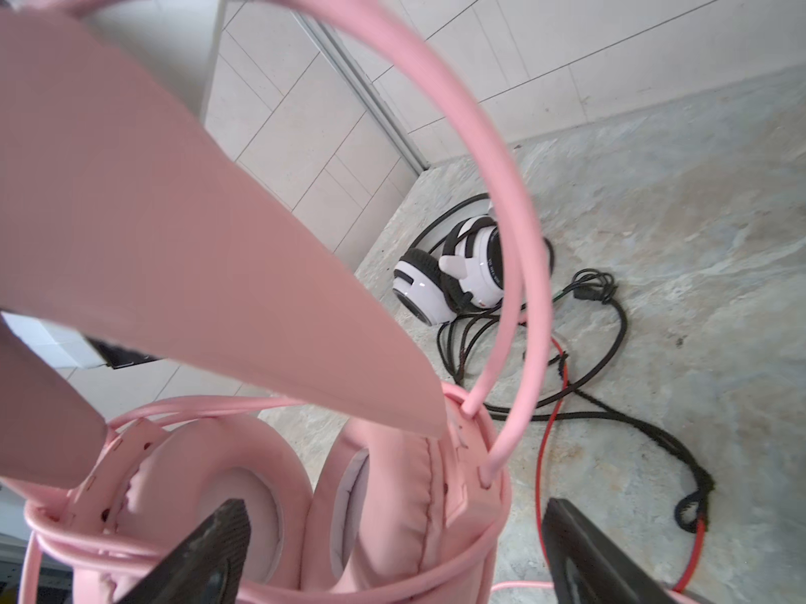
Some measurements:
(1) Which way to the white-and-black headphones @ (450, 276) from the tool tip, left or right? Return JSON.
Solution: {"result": "right"}
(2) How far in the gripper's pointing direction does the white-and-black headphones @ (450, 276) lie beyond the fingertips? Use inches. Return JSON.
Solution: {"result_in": 11.4}
